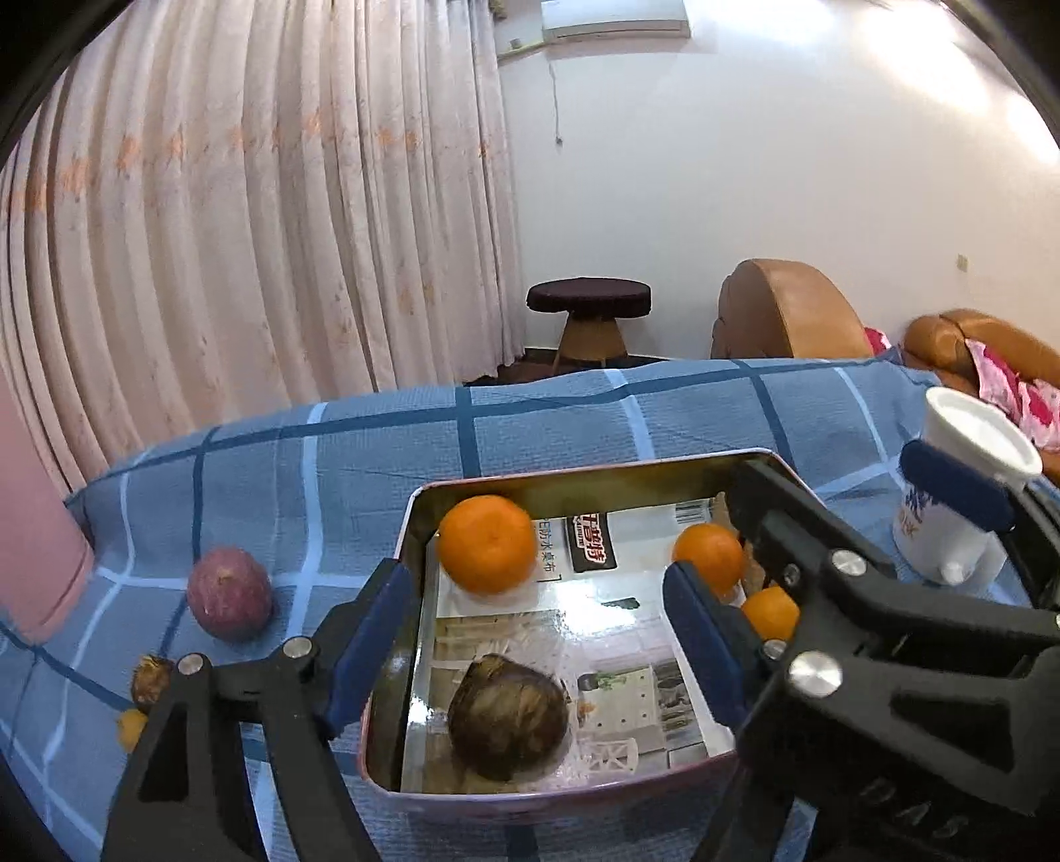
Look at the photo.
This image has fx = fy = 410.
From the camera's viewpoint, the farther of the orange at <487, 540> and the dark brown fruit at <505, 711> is the orange.
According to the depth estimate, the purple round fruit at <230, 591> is 5.9 inches from the camera.
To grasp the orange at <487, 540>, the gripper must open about 1.8 inches.
